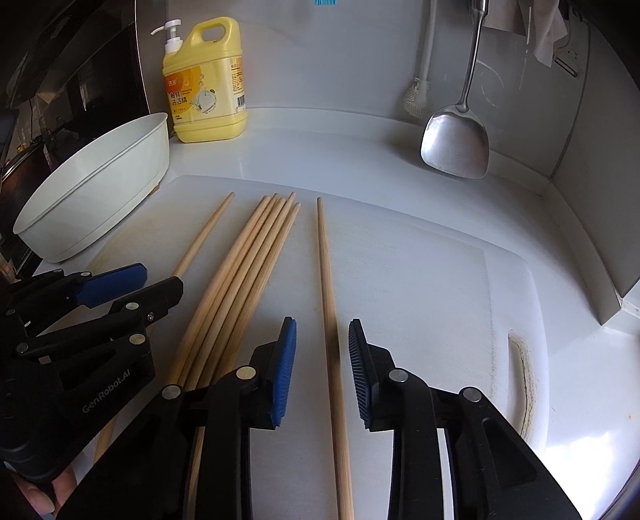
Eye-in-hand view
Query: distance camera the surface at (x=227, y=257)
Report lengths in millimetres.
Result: 157 mm.
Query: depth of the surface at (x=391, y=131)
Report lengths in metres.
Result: 0.326 m.
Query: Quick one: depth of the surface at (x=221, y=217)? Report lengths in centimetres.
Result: 19.1 cm.
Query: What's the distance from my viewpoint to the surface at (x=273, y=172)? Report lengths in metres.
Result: 0.260 m.
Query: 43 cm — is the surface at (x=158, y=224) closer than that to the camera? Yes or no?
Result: Yes.
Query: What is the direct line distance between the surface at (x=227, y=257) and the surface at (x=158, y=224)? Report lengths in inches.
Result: 3.9 in.
